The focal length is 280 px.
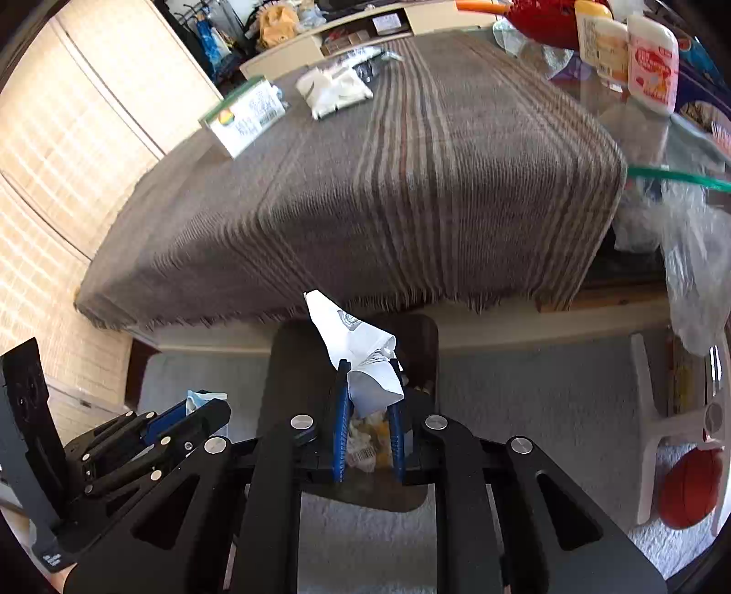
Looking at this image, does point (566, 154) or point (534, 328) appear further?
point (534, 328)

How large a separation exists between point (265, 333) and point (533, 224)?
0.439 meters

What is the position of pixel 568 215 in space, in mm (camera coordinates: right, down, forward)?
(130, -54, 140)

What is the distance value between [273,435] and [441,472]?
0.048 meters

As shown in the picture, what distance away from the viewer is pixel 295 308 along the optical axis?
0.305 metres

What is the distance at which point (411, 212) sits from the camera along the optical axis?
165mm

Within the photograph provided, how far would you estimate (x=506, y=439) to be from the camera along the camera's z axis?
37.1cm

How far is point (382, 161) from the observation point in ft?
0.522

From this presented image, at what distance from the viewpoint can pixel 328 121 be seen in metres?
0.226

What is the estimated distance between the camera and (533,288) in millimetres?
216

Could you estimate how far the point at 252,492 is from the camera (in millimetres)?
51

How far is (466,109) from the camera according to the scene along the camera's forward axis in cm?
16.3

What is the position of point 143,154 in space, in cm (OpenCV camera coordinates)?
(-82.6, -54.5, 69.6)

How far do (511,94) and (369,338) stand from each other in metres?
0.221

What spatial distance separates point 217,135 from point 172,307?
0.783ft

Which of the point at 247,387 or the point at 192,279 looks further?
the point at 247,387

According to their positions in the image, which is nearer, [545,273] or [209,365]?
[545,273]

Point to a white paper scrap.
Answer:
(361, 357)
